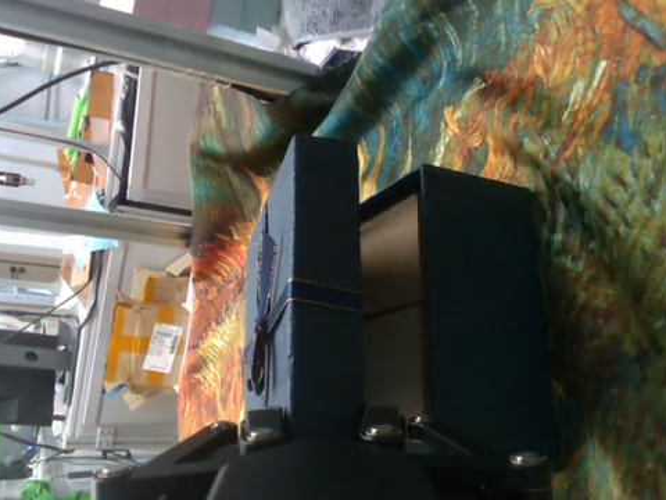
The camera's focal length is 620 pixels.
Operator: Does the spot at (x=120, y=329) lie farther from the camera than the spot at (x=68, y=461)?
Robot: No
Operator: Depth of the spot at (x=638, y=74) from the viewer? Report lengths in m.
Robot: 0.29 m
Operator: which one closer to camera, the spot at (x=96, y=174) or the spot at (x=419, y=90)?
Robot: The spot at (x=419, y=90)
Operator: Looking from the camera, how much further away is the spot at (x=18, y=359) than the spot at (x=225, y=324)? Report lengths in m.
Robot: 1.21 m
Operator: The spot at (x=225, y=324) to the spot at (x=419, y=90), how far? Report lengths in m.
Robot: 0.41 m
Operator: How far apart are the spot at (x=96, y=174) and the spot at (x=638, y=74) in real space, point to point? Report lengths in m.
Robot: 2.05 m
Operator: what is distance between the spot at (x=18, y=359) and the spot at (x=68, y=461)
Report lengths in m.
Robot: 1.20 m
